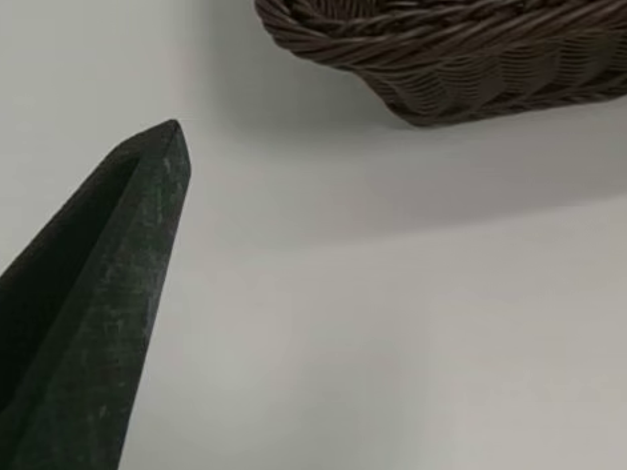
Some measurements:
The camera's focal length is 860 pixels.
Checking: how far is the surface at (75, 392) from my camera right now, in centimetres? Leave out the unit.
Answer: 8.7
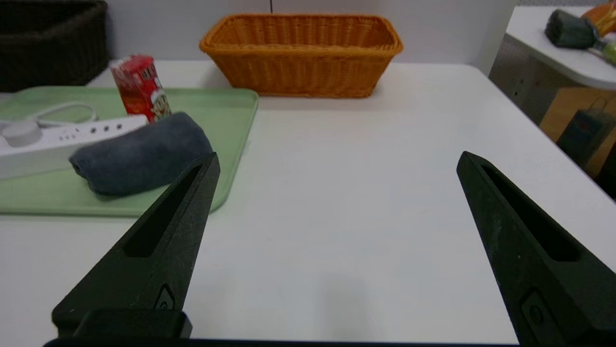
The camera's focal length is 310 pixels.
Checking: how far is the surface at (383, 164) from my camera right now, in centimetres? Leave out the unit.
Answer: 36.3
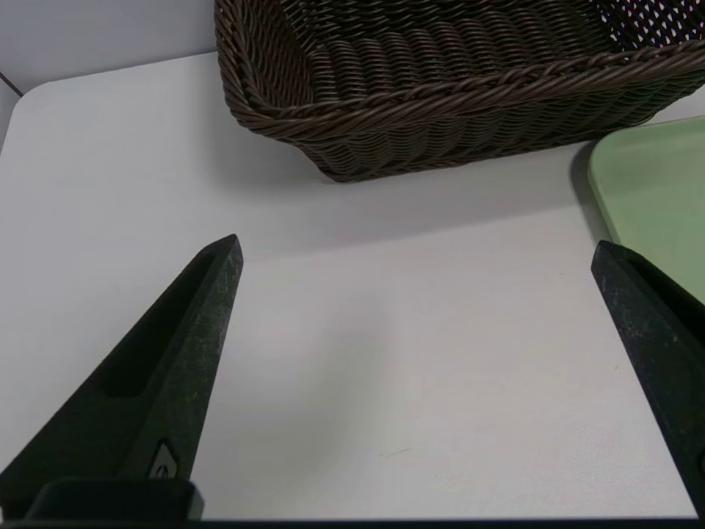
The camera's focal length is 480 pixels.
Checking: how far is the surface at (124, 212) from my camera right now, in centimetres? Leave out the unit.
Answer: 34.9
